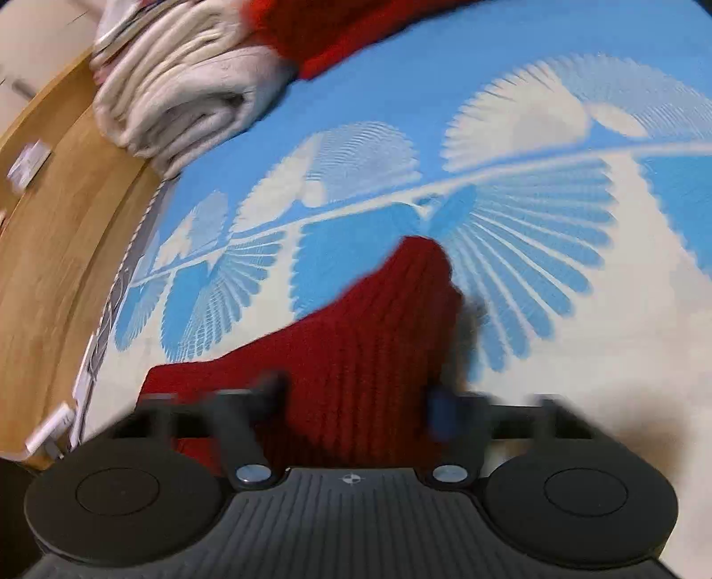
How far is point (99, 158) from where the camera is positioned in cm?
70.3

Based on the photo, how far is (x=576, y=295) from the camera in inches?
6.11

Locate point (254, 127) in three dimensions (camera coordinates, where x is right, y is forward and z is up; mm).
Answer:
(-200, 596, 351)

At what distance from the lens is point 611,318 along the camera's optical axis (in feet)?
0.45

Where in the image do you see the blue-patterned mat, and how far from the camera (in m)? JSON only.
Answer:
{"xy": [512, 134], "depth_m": 0.227}

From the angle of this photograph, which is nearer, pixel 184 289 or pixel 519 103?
pixel 519 103

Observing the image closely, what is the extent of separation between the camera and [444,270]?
15.6 centimetres

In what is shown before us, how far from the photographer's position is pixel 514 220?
0.650ft

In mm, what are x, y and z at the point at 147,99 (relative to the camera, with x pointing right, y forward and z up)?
(-495, 580, 482)

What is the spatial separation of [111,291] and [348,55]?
2.695 ft

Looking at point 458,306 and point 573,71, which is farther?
point 573,71

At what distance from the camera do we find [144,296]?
21.99 inches

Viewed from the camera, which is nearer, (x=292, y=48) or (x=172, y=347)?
(x=172, y=347)

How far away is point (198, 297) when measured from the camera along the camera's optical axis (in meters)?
0.40

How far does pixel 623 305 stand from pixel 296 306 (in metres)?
0.24

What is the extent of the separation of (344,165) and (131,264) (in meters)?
0.68

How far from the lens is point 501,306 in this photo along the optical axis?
18.1 cm

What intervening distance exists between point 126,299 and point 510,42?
2.806 feet
